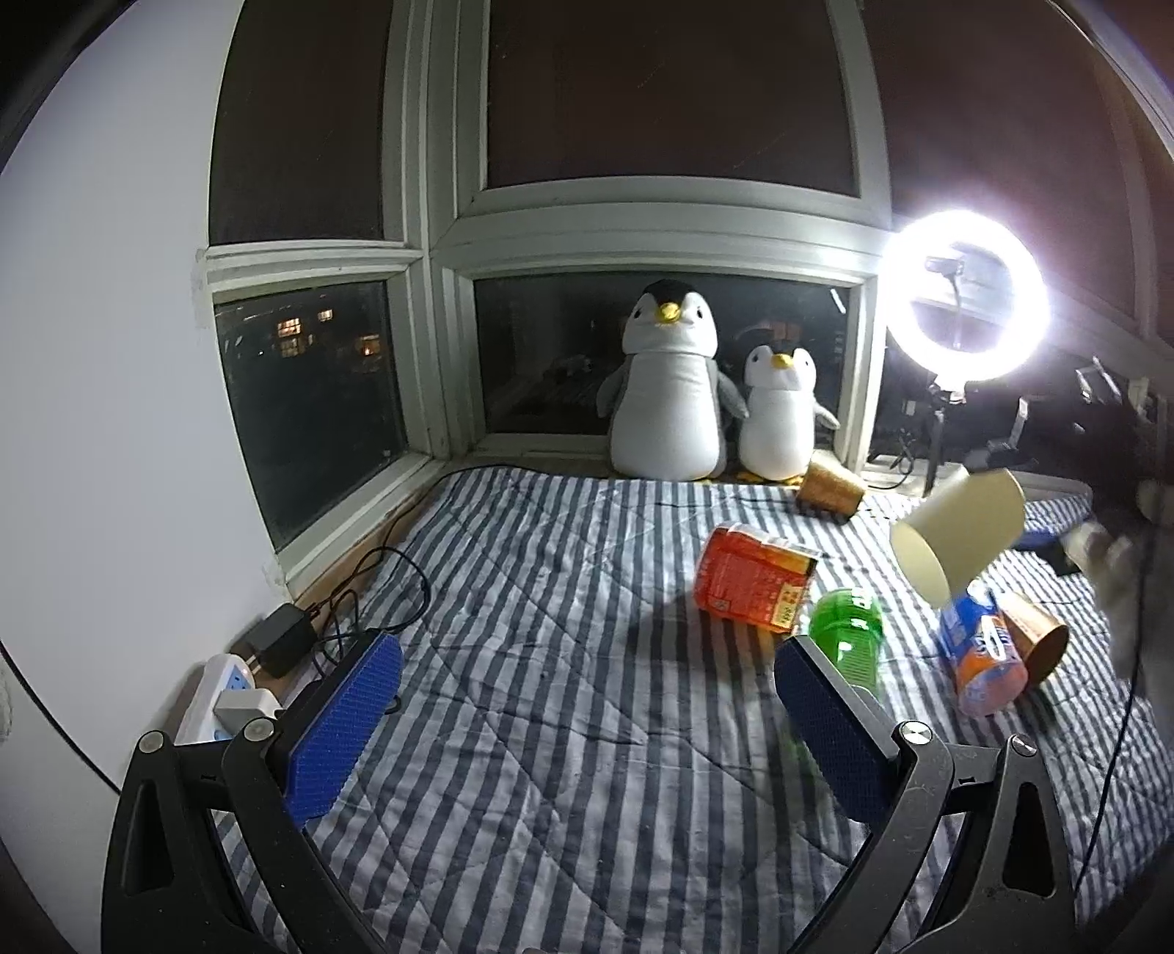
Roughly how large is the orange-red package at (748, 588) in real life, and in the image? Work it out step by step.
Physical size ≈ 8.1 cm
Opposite edges: (736, 623), (768, 534)
Size in pixels = sqrt((768 - 736)^2 + (623 - 534)^2) = 95 px
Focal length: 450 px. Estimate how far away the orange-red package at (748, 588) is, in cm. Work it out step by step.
Distance from the camera = focal length * physical size / size in pixels = 450 * 8.1 / 95 = 38.4 cm
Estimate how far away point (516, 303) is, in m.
0.722
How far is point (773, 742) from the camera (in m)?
0.272
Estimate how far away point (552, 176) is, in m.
0.580
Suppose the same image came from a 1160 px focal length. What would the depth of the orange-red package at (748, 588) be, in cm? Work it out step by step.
Distance from the camera = focal length * physical size / size in pixels = 1160 * 8.1 / 95 = 98.9 cm
